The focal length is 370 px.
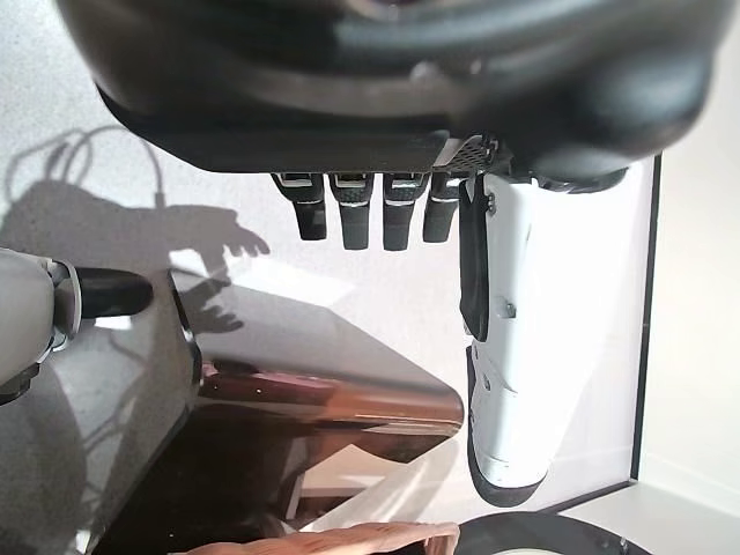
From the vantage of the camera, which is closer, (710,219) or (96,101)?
(96,101)

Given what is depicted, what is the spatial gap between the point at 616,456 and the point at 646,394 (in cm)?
31.8

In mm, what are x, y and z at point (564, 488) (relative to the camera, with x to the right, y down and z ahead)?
(686, 802, 1392)

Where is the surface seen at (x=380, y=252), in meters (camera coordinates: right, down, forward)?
(0.001, -0.042, 0.782)

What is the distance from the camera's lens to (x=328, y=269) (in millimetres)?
710

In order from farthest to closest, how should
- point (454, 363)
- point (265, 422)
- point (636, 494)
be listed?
point (636, 494) > point (454, 363) > point (265, 422)

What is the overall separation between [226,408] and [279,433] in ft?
0.185

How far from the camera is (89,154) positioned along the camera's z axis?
476 millimetres

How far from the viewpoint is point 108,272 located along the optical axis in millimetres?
485

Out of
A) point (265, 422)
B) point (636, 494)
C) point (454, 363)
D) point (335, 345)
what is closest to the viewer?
point (265, 422)

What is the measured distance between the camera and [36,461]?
0.465 metres

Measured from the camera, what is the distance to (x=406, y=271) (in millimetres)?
830

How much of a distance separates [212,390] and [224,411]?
18 millimetres

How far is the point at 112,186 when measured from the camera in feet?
1.618

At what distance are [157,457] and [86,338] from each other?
1.061ft

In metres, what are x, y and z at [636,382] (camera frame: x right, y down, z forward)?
(1.211, 0.516, 1.769)

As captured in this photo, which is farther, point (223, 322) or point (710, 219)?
point (710, 219)

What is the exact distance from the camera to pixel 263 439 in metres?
0.282

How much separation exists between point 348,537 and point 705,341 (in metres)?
1.855

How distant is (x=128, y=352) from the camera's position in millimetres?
519

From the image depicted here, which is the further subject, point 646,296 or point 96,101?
point 646,296

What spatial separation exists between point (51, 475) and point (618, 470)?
6.555 ft

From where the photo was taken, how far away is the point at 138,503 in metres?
0.300
